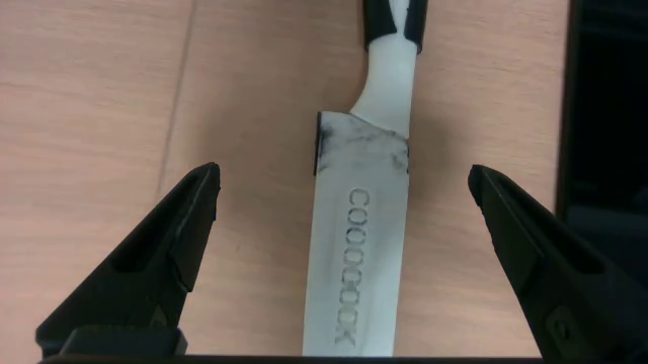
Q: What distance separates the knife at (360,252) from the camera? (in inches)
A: ~6.0 in
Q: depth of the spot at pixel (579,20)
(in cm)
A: ~18.5 cm
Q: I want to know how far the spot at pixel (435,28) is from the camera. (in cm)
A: ~18.4 cm
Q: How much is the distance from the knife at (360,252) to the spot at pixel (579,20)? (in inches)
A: ~7.0 in
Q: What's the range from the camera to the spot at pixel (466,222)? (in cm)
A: ~17.2 cm
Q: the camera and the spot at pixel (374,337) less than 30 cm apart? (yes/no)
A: yes
